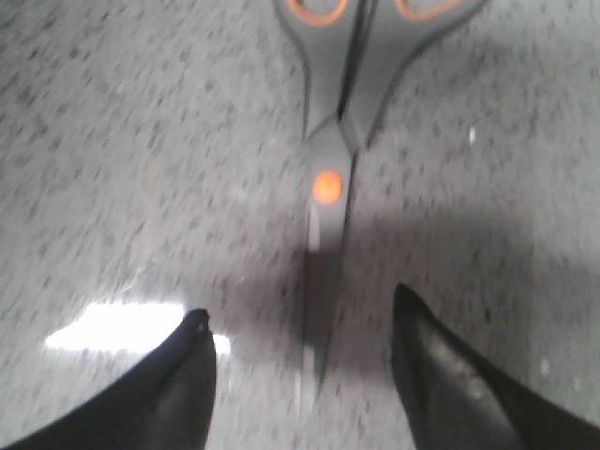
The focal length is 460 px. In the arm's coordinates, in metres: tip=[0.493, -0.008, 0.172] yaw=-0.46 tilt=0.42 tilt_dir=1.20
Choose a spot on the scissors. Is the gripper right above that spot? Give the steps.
Scissors: pixel (357, 46)
Spot straight below the gripper: (313, 310)
Gap right in the image ≈ 0.018 m
Gap up in the image ≈ 0.093 m
Image right, in the arm's axes = (cos(yaw), sin(yaw)) = (cos(-0.46), sin(-0.46)) = (0.896, -0.444)
Image up, in the arm's axes = (-sin(yaw), cos(yaw)) = (0.444, 0.896)
Move = gap right × image right + gap up × image up = 0.018 × (0.896, -0.444) + 0.093 × (0.444, 0.896) = (0.057, 0.075) m
Goal = tip + move = (0.493, -0.008) + (0.057, 0.075) = (0.550, 0.067) m
Length of the move = √(0.057² + 0.075²) = 0.094 m
Lined up (within 0.02 m)? 0.094 ≥ 0.02, so no
